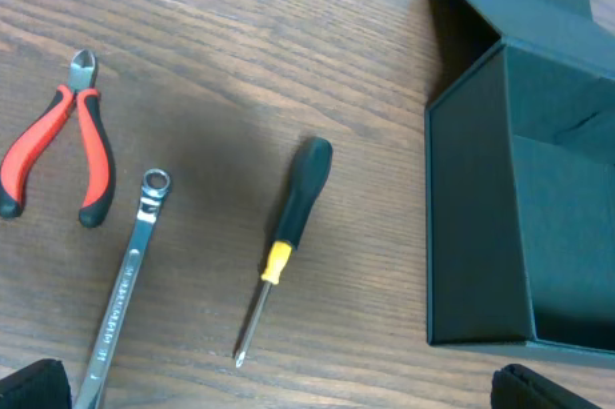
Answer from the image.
How far is the silver wrench seen at 119,307 from the end effector fingertips in cm? -> 15.5 centimetres
